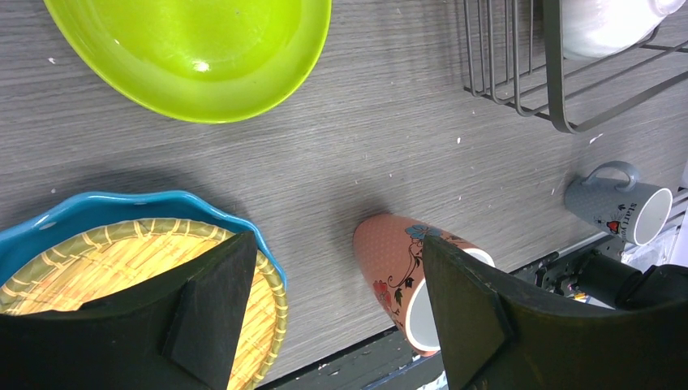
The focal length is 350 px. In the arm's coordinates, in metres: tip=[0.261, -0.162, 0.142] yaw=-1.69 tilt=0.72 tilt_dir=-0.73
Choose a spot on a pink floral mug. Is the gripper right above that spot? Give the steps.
Pink floral mug: at (390, 235)
Where the gripper would land: (259, 174)
Error right in the image ≈ 0.085 m
Error up in the image ≈ -0.046 m
Image right, in the arm's axes = (cos(yaw), sin(yaw)) = (cos(-1.69), sin(-1.69)) = (-0.119, -0.993)
Image up, in the arm's axes = (-sin(yaw), cos(yaw)) = (0.993, -0.119)
Move = error right × image right + error up × image up = 0.085 × (-0.119, -0.993) + (-0.046) × (0.993, -0.119) = (-0.056, -0.079) m
Goal = tip + move = (0.261, -0.162) + (-0.056, -0.079) = (0.205, -0.241) m
Distance to move = √((-0.056)² + (-0.079)²) = 0.097 m
Lined up (within 0.02 m)? 0.097 ≥ 0.02, so no
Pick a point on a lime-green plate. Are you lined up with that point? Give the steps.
Lime-green plate: at (208, 60)
Where the gripper would land: (259, 174)
Error right in the image ≈ -0.029 m
Error up in the image ≈ 0.077 m
Image right, in the arm's axes = (cos(yaw), sin(yaw)) = (cos(-1.69), sin(-1.69)) = (-0.119, -0.993)
Image up, in the arm's axes = (-sin(yaw), cos(yaw)) = (0.993, -0.119)
Move = error right × image right + error up × image up = -0.029 × (-0.119, -0.993) + 0.077 × (0.993, -0.119) = (0.080, 0.020) m
Goal = tip + move = (0.261, -0.162) + (0.080, 0.020) = (0.341, -0.142) m
Distance to move = √(0.080² + 0.020²) = 0.082 m
Lined up (within 0.02 m)? 0.082 ≥ 0.02, so no
